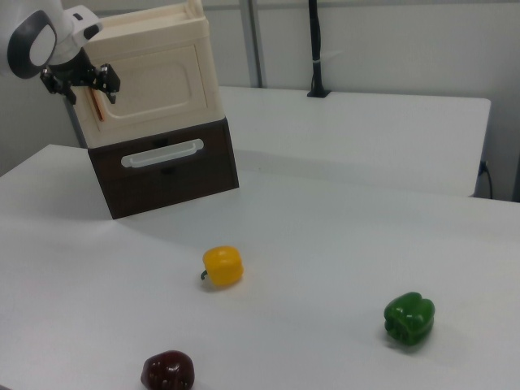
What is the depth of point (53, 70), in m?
0.94
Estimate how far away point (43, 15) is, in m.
0.80
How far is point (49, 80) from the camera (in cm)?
100.3
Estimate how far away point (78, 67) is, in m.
0.95
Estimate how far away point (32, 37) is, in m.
0.77
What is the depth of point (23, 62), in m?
0.78
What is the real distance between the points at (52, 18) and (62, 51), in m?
0.07
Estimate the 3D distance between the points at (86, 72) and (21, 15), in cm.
21.9
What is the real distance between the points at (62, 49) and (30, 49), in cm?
11.7
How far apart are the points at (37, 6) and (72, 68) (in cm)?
16.0
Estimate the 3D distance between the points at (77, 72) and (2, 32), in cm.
20.1
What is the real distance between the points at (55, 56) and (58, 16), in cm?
7.9
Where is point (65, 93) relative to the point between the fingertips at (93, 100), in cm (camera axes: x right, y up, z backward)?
-4.6, 0.7, 4.3
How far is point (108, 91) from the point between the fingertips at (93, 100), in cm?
7.0
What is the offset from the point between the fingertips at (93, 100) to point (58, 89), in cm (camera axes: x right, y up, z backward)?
-6.0, 1.4, 4.5
